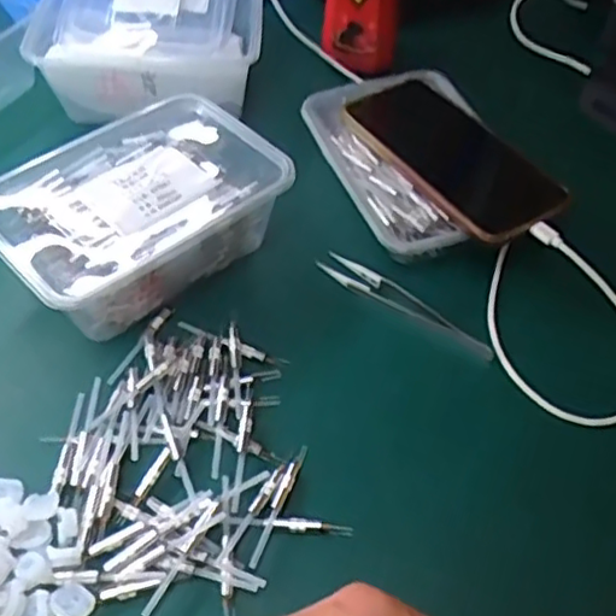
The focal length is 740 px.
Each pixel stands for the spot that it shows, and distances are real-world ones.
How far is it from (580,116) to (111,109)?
37.7cm

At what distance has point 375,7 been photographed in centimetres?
59.9

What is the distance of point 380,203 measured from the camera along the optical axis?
49.4 cm

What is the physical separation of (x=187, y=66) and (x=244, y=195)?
155 millimetres

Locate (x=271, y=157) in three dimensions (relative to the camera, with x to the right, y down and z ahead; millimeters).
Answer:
(-23, -96, 474)

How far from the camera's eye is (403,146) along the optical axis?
585mm

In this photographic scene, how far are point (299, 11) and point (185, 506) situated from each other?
561mm

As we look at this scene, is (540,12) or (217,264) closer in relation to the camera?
(217,264)

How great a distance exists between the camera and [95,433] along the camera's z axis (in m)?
0.403

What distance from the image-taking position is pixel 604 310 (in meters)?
0.451

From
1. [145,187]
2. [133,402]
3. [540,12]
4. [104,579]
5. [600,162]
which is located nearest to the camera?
[104,579]

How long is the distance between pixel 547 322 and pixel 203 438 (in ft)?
0.747

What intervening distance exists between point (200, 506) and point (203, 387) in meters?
0.076

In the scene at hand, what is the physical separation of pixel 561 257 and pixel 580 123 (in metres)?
0.205

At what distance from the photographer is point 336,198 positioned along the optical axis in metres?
0.508

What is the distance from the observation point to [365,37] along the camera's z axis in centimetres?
61.9

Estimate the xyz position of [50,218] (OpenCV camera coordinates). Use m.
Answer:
(-0.150, -0.052, 0.438)

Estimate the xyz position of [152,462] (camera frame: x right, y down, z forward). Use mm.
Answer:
(-83, 82, 398)

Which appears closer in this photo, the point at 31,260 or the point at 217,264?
the point at 31,260

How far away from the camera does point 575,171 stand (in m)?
0.620

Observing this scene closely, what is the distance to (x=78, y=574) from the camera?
1.163 feet

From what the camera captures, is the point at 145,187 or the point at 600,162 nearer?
the point at 145,187

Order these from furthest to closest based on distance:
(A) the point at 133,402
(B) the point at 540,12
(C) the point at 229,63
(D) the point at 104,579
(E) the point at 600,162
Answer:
(B) the point at 540,12, (E) the point at 600,162, (C) the point at 229,63, (A) the point at 133,402, (D) the point at 104,579
